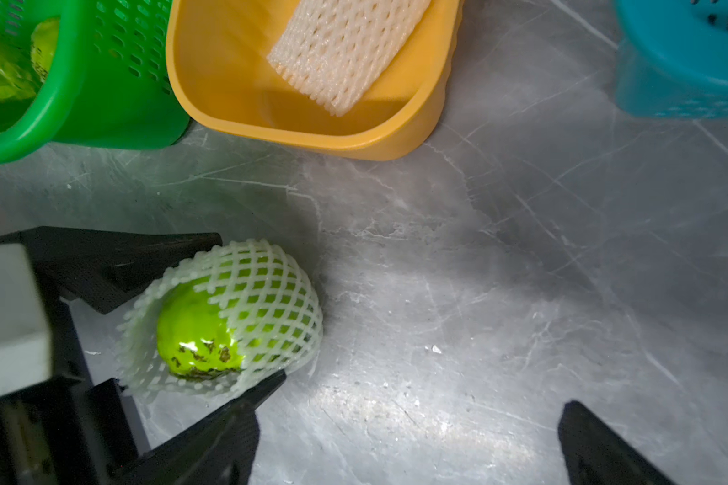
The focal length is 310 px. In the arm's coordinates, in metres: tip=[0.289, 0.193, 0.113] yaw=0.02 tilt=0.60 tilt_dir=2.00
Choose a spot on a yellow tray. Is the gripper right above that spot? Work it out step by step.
Yellow tray: pixel (232, 13)
Where the gripper would land: (445, 344)
Offset right in the picture ≈ -0.130 m
Offset up in the picture ≈ 0.196 m
Picture right, in the arm's axes = (cos(yaw), sin(yaw)) = (cos(0.02), sin(0.02)) = (1.000, 0.020)
Picture up, in the arm's axes = (-sin(yaw), cos(yaw)) = (-0.020, 1.000)
Move = offset right × picture right + offset up × picture up = -0.130 × (1.000, 0.020) + 0.196 × (-0.020, 1.000) = (-0.134, 0.193) m
Goal = tip + move = (0.289, 0.193) + (-0.134, 0.193) = (0.155, 0.386) m
Distance to move = √((-0.134)² + 0.193²) = 0.235 m
Lined up (within 0.02 m)? 0.235 ≥ 0.02, so no
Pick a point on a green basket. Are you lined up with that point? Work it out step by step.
Green basket: pixel (107, 103)
Where the gripper would land: (445, 344)
Offset right in the picture ≈ -0.189 m
Offset up in the picture ≈ 0.134 m
Picture right, in the arm's axes = (cos(yaw), sin(yaw)) = (cos(0.02), sin(0.02)) = (1.000, 0.020)
Picture up, in the arm's axes = (-sin(yaw), cos(yaw)) = (-0.020, 1.000)
Move = offset right × picture right + offset up × picture up = -0.189 × (1.000, 0.020) + 0.134 × (-0.020, 1.000) = (-0.192, 0.130) m
Goal = tip + move = (0.289, 0.193) + (-0.192, 0.130) = (0.097, 0.323) m
Distance to move = √((-0.192)² + 0.130²) = 0.232 m
Lined up (within 0.02 m)? 0.232 ≥ 0.02, so no
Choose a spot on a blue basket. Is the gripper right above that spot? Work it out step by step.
Blue basket: pixel (722, 46)
Where the gripper would land: (445, 344)
Offset right in the picture ≈ 0.086 m
Offset up in the picture ≈ 0.096 m
Picture right, in the arm's axes = (cos(yaw), sin(yaw)) = (cos(0.02), sin(0.02)) = (1.000, 0.020)
Picture up, in the arm's axes = (-sin(yaw), cos(yaw)) = (-0.020, 1.000)
Move = offset right × picture right + offset up × picture up = 0.086 × (1.000, 0.020) + 0.096 × (-0.020, 1.000) = (0.084, 0.098) m
Goal = tip + move = (0.289, 0.193) + (0.084, 0.098) = (0.373, 0.291) m
Distance to move = √(0.084² + 0.098²) = 0.129 m
Lined up (within 0.02 m)? 0.129 ≥ 0.02, so no
